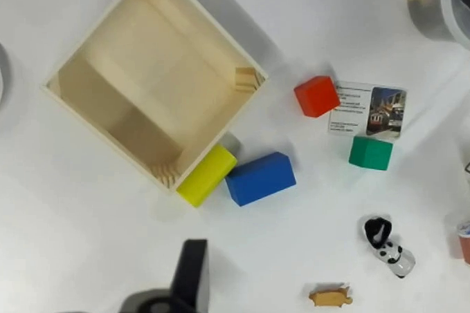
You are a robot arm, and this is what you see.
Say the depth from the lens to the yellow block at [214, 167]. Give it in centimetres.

It's about 46.3cm away.

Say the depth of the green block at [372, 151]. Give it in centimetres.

It's about 50.2cm away.

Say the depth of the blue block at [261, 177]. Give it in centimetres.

It's about 47.6cm away.

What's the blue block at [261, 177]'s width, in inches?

Approximately 1.4in.

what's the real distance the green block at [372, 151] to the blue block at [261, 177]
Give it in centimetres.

Approximately 11.6cm.

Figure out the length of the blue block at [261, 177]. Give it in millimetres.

Somewhere around 62mm.

